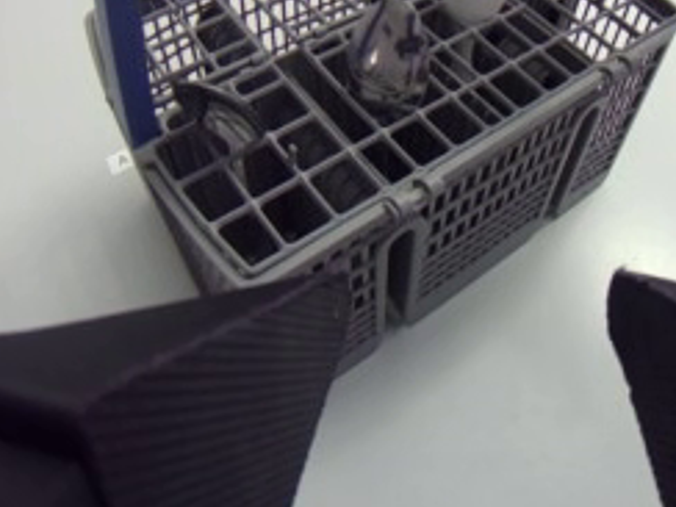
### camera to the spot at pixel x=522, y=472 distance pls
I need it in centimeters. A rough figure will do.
25cm

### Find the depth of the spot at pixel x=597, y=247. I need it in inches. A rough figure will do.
12in

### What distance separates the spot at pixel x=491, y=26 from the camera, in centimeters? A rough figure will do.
22cm

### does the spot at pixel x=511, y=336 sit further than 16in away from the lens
nope

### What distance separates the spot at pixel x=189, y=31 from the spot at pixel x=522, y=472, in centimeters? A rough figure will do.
22cm

